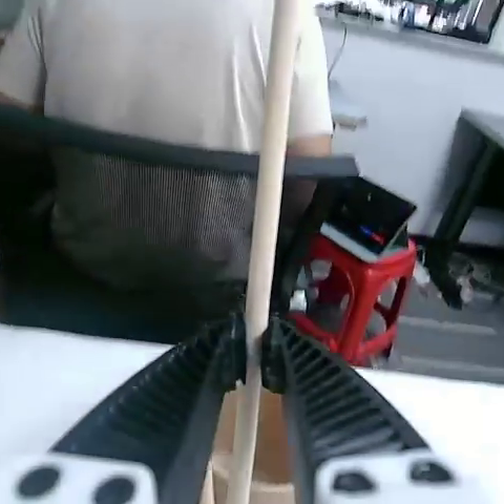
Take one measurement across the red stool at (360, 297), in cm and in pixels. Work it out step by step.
True size ≈ 27.6 cm
Edge pixels: (317, 286), (400, 307)
Size in the image = sqrt((400 - 317)^2 + (307 - 286)^2) = 86 px
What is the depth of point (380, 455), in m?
0.081
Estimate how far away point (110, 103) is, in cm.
59.3
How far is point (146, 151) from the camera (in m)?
0.525
